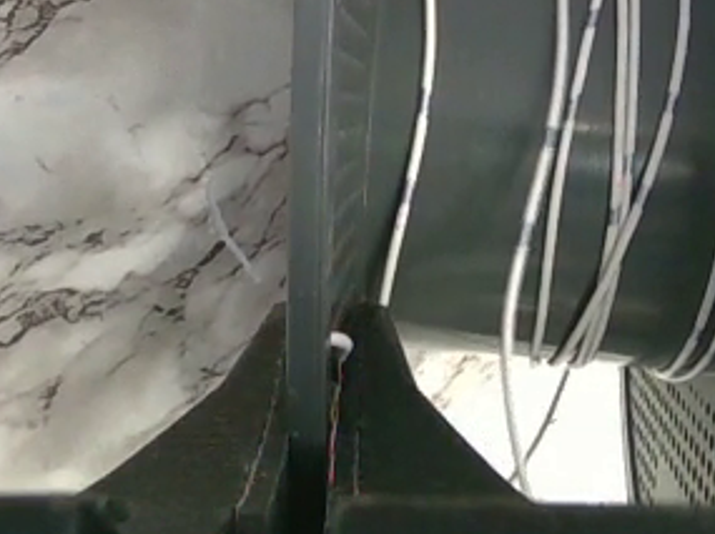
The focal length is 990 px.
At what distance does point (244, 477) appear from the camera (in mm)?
85

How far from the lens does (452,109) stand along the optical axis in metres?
0.152

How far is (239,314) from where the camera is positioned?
255 millimetres

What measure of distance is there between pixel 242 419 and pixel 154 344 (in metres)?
0.147

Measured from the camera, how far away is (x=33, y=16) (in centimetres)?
20.9

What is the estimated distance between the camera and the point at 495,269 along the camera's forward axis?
16.1 cm

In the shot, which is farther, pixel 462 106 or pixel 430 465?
pixel 462 106

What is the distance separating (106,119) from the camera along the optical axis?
22.4cm

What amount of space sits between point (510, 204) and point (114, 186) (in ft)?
0.354

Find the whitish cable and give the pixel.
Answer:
(618, 141)

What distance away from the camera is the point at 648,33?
15.4cm

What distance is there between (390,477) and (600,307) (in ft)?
0.288

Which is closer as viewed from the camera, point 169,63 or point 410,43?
point 410,43

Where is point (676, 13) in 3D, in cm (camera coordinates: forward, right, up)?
(15.3, 5.1, 4.0)

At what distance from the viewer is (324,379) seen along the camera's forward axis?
0.100 metres

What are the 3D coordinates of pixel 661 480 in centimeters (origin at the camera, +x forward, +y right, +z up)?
(18.8, 5.8, -4.0)

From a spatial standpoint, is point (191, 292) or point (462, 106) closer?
point (462, 106)

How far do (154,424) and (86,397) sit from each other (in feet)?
0.065
